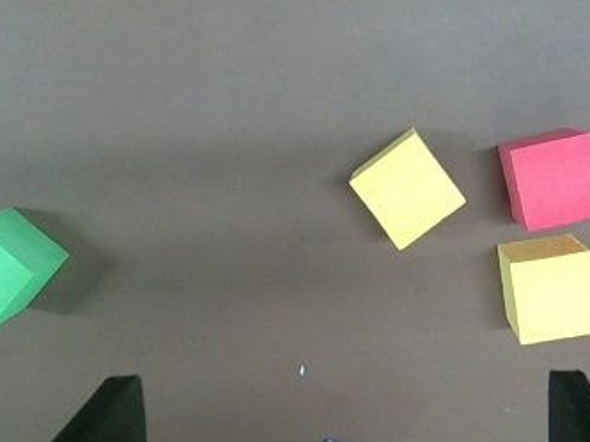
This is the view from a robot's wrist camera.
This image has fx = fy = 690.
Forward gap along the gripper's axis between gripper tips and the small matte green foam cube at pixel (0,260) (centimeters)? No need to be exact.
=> 33 cm
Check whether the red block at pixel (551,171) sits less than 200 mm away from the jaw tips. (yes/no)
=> no
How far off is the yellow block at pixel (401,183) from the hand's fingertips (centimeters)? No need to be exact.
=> 33 cm
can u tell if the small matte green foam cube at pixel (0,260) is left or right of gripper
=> left
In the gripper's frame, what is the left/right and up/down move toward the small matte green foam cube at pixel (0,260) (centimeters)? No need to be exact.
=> 27 cm left / 7 cm down
